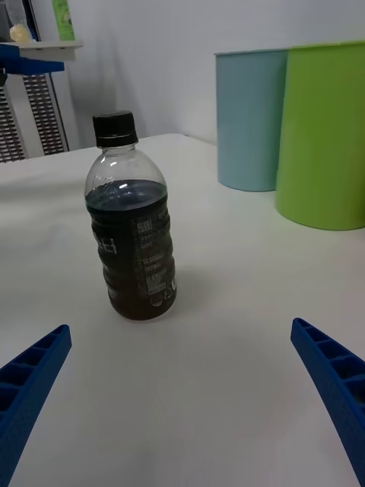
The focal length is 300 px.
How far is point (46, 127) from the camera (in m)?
2.99
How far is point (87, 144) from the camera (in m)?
2.30
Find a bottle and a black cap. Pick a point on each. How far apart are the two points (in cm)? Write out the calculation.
Bottle: pixel (125, 200), depth ≈ 22.3 cm
Black cap: pixel (115, 129), depth ≈ 21.2 cm
Gap in the image plane ≈ 4.9 cm
Depth gap = 22.3 − 21.2 = 1.1 cm
Total distance = √(gap in the image plane² + depth gap²) = √(4.9² + 1.1²) = 5.0 cm
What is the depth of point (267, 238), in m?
0.41
